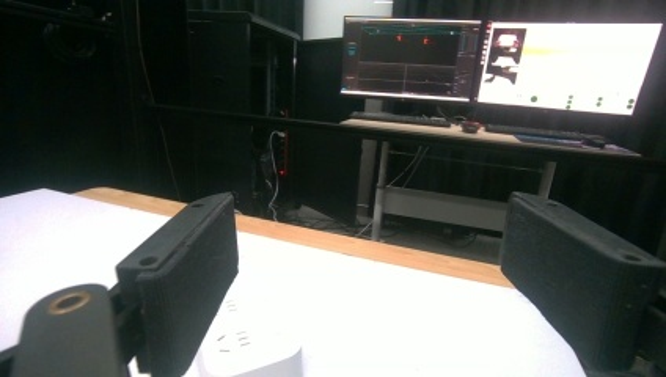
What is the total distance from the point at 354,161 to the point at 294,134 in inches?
19.67

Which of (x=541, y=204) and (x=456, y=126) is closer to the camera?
(x=541, y=204)

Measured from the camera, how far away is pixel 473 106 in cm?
157.8

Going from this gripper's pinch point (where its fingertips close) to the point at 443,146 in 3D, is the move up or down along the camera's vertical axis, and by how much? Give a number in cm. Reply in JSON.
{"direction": "up", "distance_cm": 15.1}

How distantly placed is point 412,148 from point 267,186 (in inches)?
35.60

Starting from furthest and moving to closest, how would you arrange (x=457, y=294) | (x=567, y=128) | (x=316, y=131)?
1. (x=567, y=128)
2. (x=316, y=131)
3. (x=457, y=294)

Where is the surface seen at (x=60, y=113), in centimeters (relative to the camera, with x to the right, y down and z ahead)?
(-96.8, -26.9, 120.4)

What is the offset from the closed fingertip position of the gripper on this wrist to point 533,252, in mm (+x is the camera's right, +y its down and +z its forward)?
(42, 8, -27)

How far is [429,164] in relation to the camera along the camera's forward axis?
2.035m

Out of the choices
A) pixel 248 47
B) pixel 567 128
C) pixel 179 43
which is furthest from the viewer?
pixel 567 128

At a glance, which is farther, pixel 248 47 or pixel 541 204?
pixel 248 47

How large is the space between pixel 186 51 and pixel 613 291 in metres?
1.595

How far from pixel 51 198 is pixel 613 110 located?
1.811m

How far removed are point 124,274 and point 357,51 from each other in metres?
1.725

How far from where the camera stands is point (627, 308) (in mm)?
63

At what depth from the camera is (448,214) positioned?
1825 mm

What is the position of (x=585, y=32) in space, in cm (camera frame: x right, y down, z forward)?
(99.8, -62.1, 133.3)

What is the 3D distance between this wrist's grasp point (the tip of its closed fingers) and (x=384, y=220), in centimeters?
212.9

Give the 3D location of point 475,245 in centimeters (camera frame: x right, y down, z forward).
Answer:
(85.6, 33.7, 203.3)

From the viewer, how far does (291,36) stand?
1.998 metres

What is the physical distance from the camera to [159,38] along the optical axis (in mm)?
1397

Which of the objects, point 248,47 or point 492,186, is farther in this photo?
point 492,186

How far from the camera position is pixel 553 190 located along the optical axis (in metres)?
1.925

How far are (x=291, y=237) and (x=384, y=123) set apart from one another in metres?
1.060

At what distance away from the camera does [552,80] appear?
141.8cm

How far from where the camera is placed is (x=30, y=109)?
3.639ft

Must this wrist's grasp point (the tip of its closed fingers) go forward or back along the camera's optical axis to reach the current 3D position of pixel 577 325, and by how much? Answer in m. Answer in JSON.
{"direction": "back", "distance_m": 0.041}
